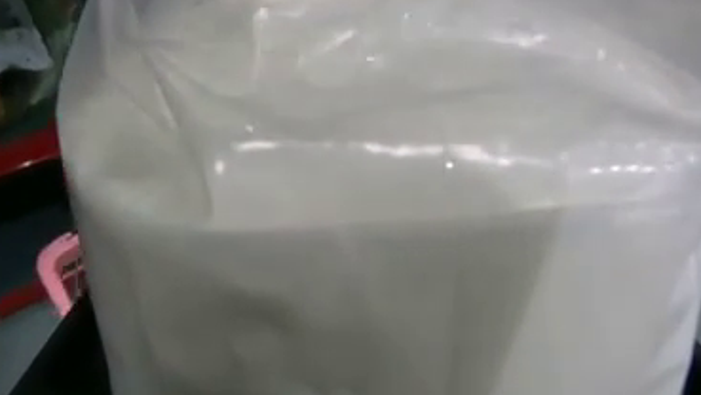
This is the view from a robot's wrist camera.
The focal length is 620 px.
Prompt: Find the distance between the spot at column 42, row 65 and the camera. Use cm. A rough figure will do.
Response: Around 72 centimeters.

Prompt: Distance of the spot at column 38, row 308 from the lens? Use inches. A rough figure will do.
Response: Around 45 inches.

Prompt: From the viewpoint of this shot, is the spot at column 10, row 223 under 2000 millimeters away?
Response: Yep.

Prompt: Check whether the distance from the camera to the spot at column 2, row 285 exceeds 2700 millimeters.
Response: Nope.

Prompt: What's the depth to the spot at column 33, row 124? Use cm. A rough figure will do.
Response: Around 76 centimeters.

